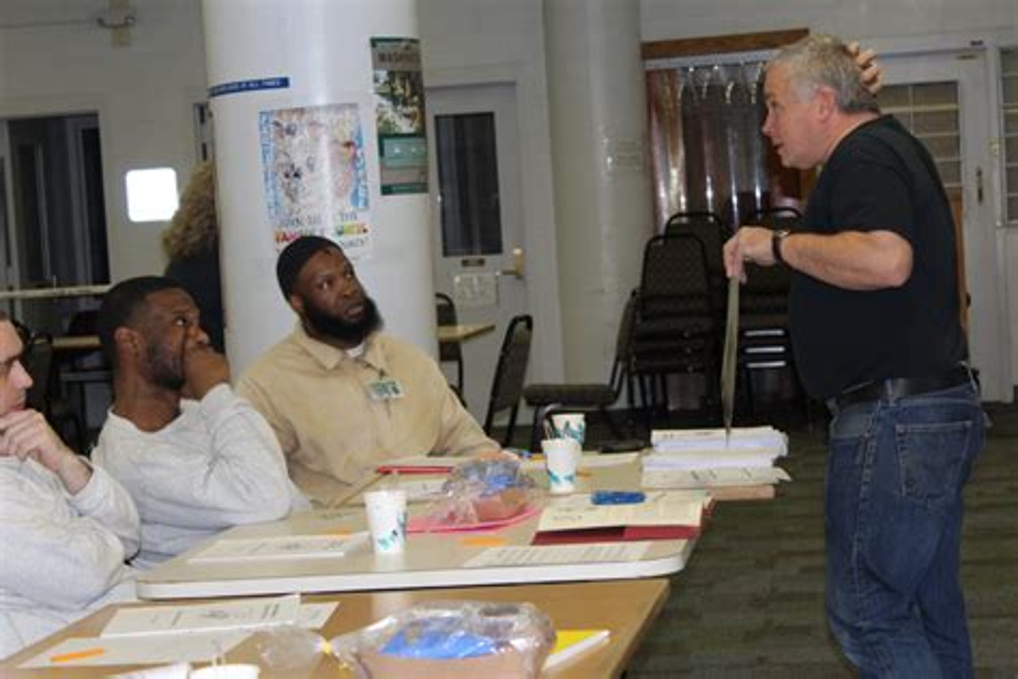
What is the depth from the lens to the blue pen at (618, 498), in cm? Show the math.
Edge pixels: (590, 497), (646, 497)
Actual span across the view: about 10.3 cm
Apparent span = 646 - 590 = 56 px
Focal length: about 1650 px
Depth = focal length * actual span / apparent span = 1650 * 10.3 / 56 = 303.5 cm
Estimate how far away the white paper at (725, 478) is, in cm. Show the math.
Edge pixels: (641, 479), (790, 476)
Actual span across the view: about 29.7 cm
Apparent span = sqrt((790 - 641)^2 + (479 - 476)^2) = 149 px
Depth = focal length * actual span / apparent span = 1650 * 29.7 / 149 = 328.9 cm
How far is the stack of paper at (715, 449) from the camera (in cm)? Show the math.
Edge pixels: (650, 450), (788, 446)
Actual span across the view: about 29.1 cm
Apparent span = sqrt((788 - 650)^2 + (450 - 446)^2) = 138 px
Depth = focal length * actual span / apparent span = 1650 * 29.1 / 138 = 347.9 cm
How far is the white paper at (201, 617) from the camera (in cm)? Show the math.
Edge pixels: (108, 623), (299, 610)
Actual span across the view: about 27.5 cm
Apparent span = sqrt((299 - 108)^2 + (623 - 610)^2) = 191 px
Depth = focal length * actual span / apparent span = 1650 * 27.5 / 191 = 237.6 cm
